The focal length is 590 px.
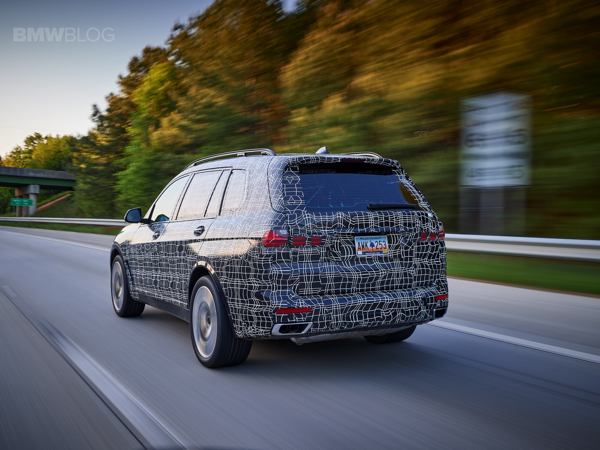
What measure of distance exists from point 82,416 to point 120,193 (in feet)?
134

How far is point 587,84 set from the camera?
488 inches

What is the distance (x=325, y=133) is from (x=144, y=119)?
23900mm

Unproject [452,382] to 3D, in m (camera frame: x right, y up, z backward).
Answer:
(1.12, -1.16, -4.33)

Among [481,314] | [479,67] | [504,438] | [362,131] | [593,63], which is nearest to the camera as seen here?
[504,438]

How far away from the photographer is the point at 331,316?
14.0ft

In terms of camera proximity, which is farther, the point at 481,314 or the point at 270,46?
the point at 270,46

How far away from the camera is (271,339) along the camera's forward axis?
4409 mm

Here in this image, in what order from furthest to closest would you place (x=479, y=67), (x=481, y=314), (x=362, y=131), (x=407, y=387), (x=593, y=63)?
(x=362, y=131) > (x=479, y=67) > (x=593, y=63) > (x=481, y=314) > (x=407, y=387)

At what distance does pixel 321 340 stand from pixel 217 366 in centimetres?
90

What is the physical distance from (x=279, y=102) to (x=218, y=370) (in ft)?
75.9

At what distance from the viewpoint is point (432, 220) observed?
4954 millimetres

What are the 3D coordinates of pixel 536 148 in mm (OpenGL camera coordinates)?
(5338, 1718, -13222)

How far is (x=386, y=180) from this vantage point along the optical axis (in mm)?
5014

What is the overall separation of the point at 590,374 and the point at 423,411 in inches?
63.2

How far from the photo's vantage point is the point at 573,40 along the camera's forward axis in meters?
12.5

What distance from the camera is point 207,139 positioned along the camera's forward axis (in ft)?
99.7

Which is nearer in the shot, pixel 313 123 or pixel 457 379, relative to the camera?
pixel 457 379

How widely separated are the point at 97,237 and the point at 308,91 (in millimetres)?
11349

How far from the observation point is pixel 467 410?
3730mm

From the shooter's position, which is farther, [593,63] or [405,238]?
[593,63]

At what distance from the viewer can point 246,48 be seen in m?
30.1

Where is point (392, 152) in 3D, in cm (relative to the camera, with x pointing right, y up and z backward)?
(275, 216, -1744)
